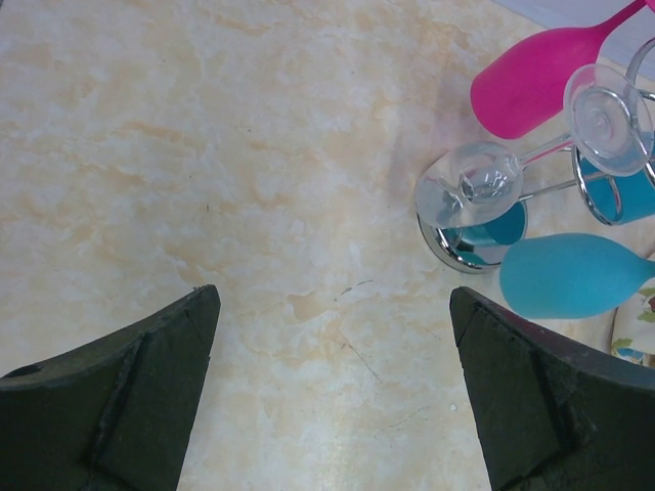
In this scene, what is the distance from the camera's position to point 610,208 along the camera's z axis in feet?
1.16

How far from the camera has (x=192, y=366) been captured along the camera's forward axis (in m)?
0.12

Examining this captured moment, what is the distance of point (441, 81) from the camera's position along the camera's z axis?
19.43 inches

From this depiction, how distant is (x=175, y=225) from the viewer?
367 mm

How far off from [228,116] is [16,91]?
0.18 m

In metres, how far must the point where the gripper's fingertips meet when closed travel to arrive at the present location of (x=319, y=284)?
0.26

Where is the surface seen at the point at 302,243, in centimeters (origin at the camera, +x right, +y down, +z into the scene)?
(-3.0, -0.2, 40.4)

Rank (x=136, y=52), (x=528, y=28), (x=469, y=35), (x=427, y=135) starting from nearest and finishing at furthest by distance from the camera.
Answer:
(x=136, y=52) → (x=427, y=135) → (x=469, y=35) → (x=528, y=28)

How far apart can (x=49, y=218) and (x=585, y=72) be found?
40.8 cm

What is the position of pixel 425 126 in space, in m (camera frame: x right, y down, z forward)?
(0.110, -0.143, 0.475)

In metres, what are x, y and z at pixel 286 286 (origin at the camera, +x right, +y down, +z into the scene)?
(-0.046, 0.040, 0.393)

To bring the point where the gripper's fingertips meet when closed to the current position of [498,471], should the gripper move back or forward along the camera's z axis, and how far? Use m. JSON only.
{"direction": "back", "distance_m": 0.042}

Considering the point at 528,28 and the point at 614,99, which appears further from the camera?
the point at 528,28

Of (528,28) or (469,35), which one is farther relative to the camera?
(528,28)

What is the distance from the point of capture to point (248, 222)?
389 millimetres

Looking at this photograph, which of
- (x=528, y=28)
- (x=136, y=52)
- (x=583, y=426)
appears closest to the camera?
(x=583, y=426)

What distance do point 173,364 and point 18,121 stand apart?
0.35m

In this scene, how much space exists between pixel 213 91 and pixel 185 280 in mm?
190

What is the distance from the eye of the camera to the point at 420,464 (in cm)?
41.1

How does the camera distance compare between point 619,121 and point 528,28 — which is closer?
point 619,121

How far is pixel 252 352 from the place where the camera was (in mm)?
373

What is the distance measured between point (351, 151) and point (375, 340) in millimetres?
203

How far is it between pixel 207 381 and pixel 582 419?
0.34 metres

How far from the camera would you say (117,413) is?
0.08m

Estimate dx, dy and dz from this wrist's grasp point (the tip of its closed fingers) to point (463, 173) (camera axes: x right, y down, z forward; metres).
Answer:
(0.102, -0.077, 0.167)

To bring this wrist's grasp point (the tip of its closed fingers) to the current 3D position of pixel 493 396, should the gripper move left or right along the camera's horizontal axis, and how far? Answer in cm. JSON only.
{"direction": "right", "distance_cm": 4.3}

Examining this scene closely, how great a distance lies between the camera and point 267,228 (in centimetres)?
39.5
